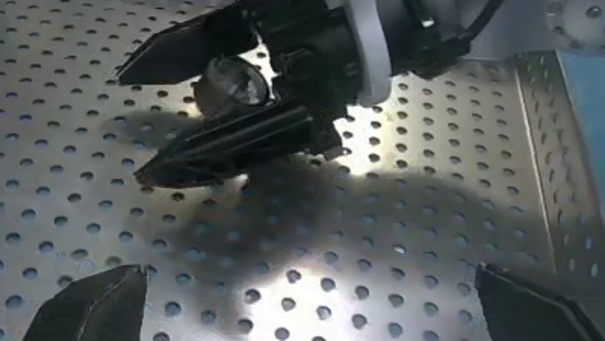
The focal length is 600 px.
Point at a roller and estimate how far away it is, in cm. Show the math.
Position in the image: (235, 88)
Opposite edges: (194, 92), (262, 74)
Apparent size = √((262 - 194)² + (92 - 74)²) = 70 px
Real size ≈ 3.5 cm
Depth = focal length · real size / apparent size = 600 · 3.5 / 70 = 30.0 cm
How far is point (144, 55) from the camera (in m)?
0.30
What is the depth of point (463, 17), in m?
0.26
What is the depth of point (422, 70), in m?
0.27
